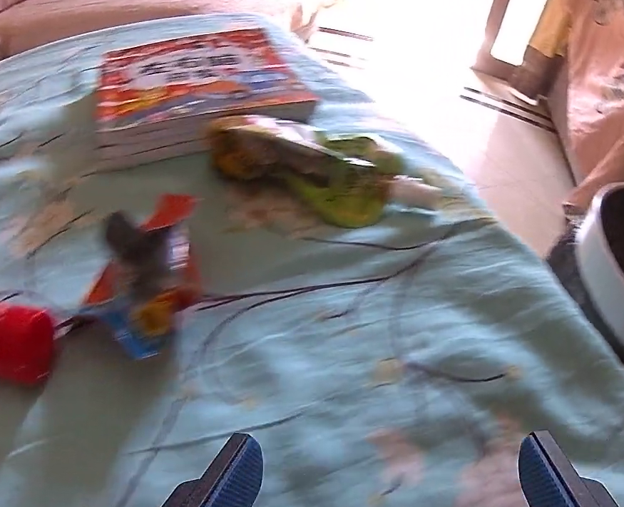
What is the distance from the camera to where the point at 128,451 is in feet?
0.501

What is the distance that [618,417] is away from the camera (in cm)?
16.4

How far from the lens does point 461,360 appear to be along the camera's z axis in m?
0.191

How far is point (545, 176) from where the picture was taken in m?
1.330

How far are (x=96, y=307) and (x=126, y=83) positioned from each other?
21.2cm

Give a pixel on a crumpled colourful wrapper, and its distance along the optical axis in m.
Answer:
(147,277), 0.179 m

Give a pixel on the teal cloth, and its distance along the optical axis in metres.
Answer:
[335, 396], 0.177 metres

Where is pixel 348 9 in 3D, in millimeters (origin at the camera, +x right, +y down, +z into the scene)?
(169, -1609, 2571)

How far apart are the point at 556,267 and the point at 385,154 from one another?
0.149m

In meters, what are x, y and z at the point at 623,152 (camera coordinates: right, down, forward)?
(0.779, -0.296, 0.910)

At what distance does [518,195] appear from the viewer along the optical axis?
1.215 meters

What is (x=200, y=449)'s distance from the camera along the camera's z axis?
0.513 ft

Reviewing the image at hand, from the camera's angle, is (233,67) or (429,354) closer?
(429,354)

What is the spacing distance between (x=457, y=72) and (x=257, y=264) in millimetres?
2080

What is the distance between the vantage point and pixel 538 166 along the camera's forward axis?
4.507ft

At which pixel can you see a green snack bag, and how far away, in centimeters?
(307, 161), 26.0 centimeters

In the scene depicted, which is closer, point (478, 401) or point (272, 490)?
point (272, 490)

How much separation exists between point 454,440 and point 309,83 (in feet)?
1.102

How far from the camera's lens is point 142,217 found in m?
0.248

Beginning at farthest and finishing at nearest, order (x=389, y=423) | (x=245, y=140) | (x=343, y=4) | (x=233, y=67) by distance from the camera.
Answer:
1. (x=343, y=4)
2. (x=233, y=67)
3. (x=245, y=140)
4. (x=389, y=423)
